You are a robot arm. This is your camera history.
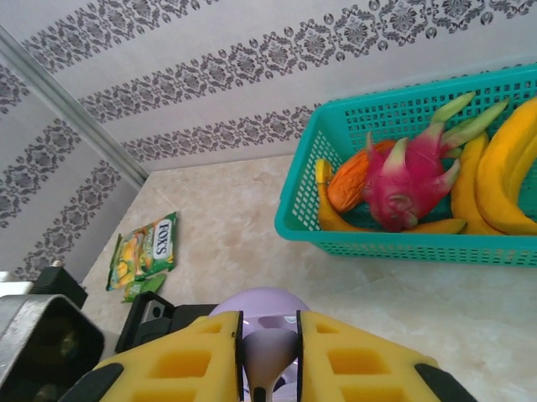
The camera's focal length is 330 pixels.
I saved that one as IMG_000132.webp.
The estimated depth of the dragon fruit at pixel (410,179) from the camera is 390 millimeters.
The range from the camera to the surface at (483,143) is 426 millimeters.
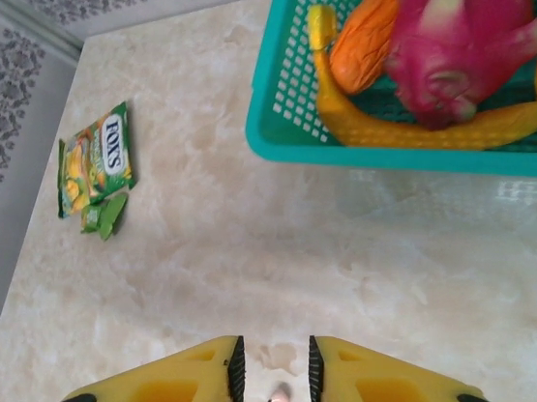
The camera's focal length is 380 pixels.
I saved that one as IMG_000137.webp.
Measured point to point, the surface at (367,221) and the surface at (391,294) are 68 millimeters apart.
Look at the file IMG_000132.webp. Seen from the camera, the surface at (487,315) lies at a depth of 353 millimeters.
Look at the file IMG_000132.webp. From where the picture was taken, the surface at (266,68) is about 531 millimeters away.
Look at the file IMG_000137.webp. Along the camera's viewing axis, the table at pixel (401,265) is 326 millimeters out.
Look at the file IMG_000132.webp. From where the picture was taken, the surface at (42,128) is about 699 millimeters away.
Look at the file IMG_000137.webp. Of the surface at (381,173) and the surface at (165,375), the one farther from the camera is the surface at (381,173).
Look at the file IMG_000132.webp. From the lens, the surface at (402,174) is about 391 millimeters away.
